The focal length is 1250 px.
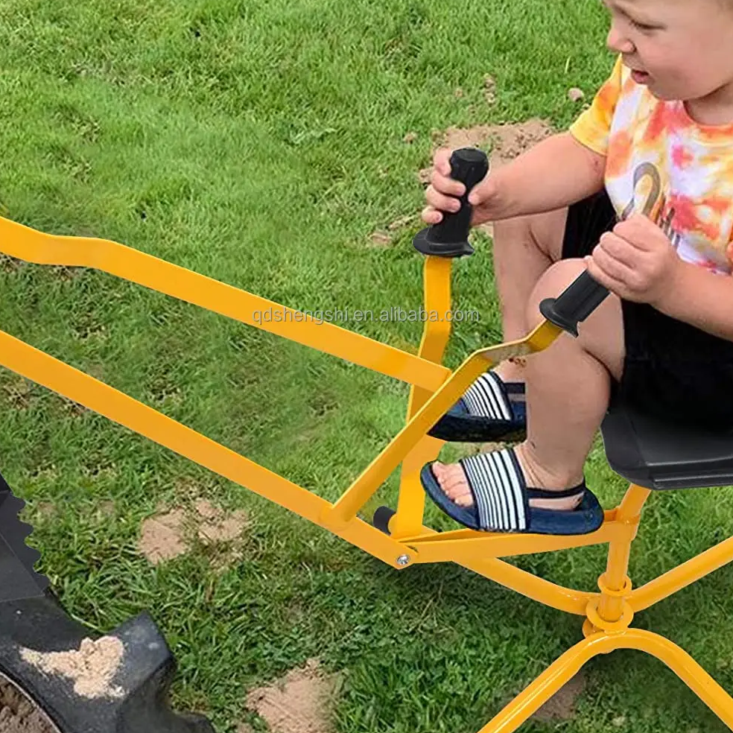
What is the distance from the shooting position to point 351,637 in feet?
7.71

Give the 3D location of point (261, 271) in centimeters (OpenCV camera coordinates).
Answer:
(-26, -24, 313)

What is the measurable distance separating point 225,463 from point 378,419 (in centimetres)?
108

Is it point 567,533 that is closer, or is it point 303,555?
point 567,533

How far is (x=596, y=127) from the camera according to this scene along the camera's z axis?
1923mm

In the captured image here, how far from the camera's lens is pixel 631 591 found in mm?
2267

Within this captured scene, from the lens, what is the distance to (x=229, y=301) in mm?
1614

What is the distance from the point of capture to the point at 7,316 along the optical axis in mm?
2958

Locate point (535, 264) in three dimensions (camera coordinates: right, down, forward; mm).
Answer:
(278, -167, 2052)

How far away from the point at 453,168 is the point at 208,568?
107 cm

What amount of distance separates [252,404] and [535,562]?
0.75 m

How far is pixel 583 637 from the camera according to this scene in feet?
7.68

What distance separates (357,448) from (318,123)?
125 cm

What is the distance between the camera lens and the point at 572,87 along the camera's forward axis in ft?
12.3

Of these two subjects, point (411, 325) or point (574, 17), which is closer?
point (411, 325)

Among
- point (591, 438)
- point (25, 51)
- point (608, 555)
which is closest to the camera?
point (591, 438)

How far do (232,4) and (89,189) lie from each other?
104cm

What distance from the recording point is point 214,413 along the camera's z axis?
281 cm

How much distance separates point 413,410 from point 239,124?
183 centimetres

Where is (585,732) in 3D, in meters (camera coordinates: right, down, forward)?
(0.39, 0.65, 2.24)

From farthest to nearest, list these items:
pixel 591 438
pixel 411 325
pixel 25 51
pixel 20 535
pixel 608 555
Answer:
pixel 25 51 > pixel 411 325 > pixel 608 555 > pixel 591 438 > pixel 20 535

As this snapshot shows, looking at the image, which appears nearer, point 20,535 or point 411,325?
point 20,535

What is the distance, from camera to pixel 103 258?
1.50m
